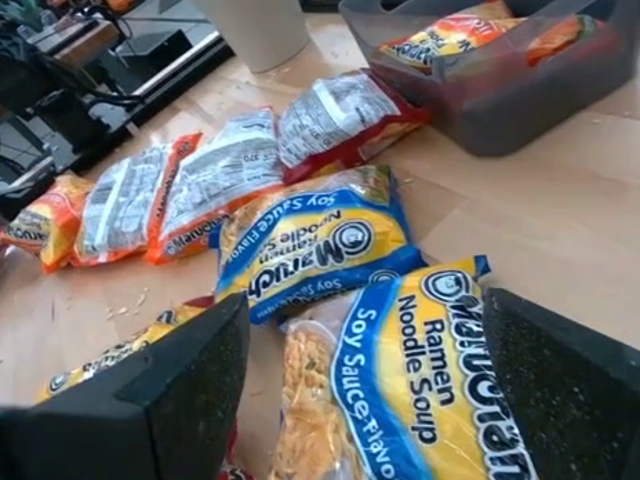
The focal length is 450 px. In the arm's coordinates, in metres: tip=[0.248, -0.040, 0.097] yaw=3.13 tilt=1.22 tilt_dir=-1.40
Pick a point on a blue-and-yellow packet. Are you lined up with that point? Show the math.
Blue-and-yellow packet: at (399, 420)
Where the gripper would land if lowered straight down: (450, 428)
Gap right in the picture ≈ -0.017 m
Gap up in the picture ≈ 0.005 m
Picture right, in the arm's axes = (cos(yaw), sin(yaw)) = (cos(3.13), sin(3.13)) = (-1.000, 0.012)
Picture up, in the arm's axes = (-sin(yaw), cos(yaw)) = (-0.012, -1.000)
Move = gap right × picture right + gap up × picture up = -0.017 × (-1.000, 0.012) + 0.005 × (-0.012, -1.000) = (0.017, -0.005) m
Goal = tip + move = (0.248, -0.040) + (0.017, -0.005) = (0.265, -0.045) m
Distance to move = √(0.017² + (-0.005)²) = 0.018 m
Lined up (within 0.02 m)? 0.018 < 0.02, so yes
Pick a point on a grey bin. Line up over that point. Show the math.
Grey bin: at (497, 100)
Where the gripper would land if lowered straight down: (450, 428)
Gap right in the picture ≈ 0.066 m
Gap up in the picture ≈ 0.181 m
Picture right, in the arm's axes = (cos(yaw), sin(yaw)) = (cos(3.13), sin(3.13)) = (-1.000, 0.012)
Picture up, in the arm's axes = (-sin(yaw), cos(yaw)) = (-0.012, -1.000)
Move = gap right × picture right + gap up × picture up = 0.066 × (-1.000, 0.012) + 0.181 × (-0.012, -1.000) = (-0.068, -0.180) m
Goal = tip + move = (0.248, -0.040) + (-0.068, -0.180) = (0.180, -0.220) m
Distance to move = √((-0.068)² + (-0.180)²) = 0.192 m
Already lined up (within 0.02 m)? 0.192 ≥ 0.02, so no
